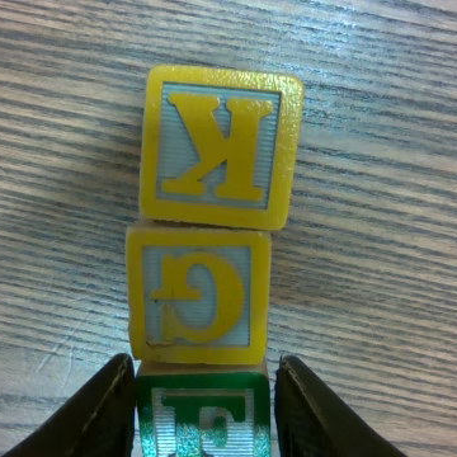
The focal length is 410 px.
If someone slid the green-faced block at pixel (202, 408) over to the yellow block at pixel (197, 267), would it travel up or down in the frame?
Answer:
Up
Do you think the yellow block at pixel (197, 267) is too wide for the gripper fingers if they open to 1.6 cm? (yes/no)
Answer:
Yes
